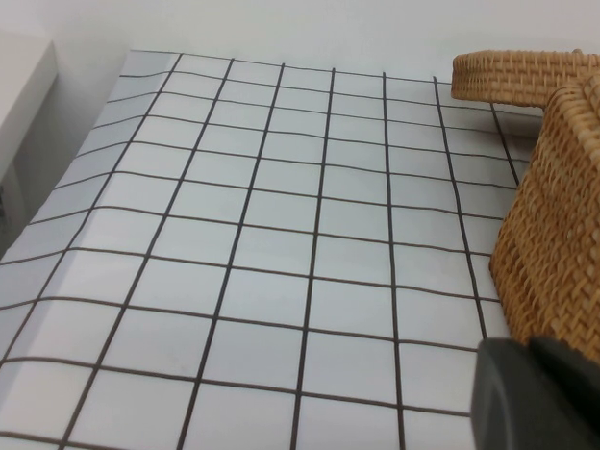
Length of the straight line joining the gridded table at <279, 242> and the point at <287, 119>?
7.1 in
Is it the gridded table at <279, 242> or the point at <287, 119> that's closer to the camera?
the gridded table at <279, 242>
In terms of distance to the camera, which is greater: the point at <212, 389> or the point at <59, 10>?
the point at <59, 10>
